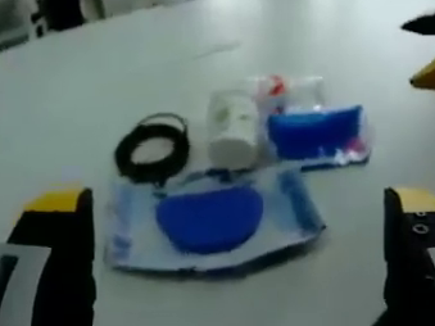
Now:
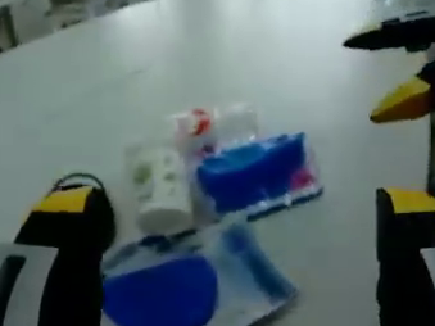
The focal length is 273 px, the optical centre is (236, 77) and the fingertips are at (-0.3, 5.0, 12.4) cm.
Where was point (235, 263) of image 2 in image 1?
[281, 199]
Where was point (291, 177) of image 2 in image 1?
[346, 142]
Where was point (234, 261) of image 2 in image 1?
[281, 197]
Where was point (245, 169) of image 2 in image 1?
[307, 126]
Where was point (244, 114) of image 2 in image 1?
[314, 86]
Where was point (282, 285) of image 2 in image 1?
[315, 221]
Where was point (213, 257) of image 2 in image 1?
[264, 191]
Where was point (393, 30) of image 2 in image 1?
out of view
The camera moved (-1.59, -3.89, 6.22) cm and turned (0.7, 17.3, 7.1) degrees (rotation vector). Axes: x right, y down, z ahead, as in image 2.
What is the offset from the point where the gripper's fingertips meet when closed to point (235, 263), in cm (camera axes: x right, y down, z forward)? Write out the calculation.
Same point in image 1: (281, 199)
Lens distortion: too large to triangulate
Estimated depth ≈ 20.6 cm
Right of the camera ≈ -0.1 cm
Down from the camera ≈ 17.0 cm
Offset = (right, down, depth) - fingertips = (-0.1, 17.0, 20.6) - (-0.3, 5.0, 12.4) = (0.2, 12.0, 8.2) cm
If I closed now, would that point be between the fingertips? no
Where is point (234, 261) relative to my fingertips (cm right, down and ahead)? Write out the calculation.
Same point in image 1: (281, 197)
Lens distortion: too large to triangulate
Estimated depth ≈ 20.8 cm
Right of the camera ≈ -0.2 cm
Down from the camera ≈ 16.8 cm
Offset = (right, down, depth) - fingertips = (-0.2, 16.8, 20.8) - (-0.3, 5.0, 12.4) = (0.1, 11.8, 8.4) cm
If I closed now, would that point be between the fingertips? no
